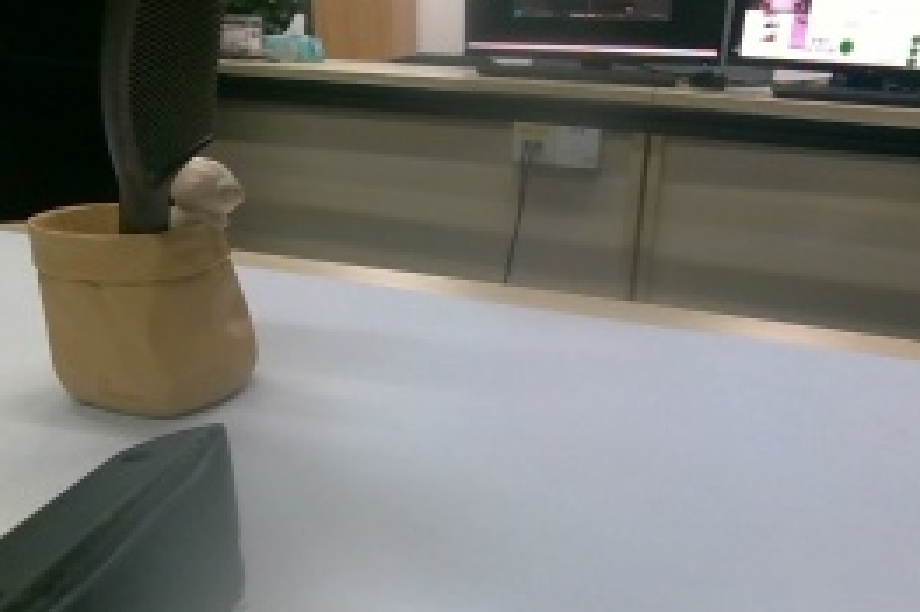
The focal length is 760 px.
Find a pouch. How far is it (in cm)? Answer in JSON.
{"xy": [138, 292], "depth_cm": 29.9}
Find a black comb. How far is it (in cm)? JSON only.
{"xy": [155, 106], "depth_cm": 25.5}
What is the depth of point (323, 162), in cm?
165.7
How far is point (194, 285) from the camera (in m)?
0.313
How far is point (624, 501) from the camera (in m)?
0.280
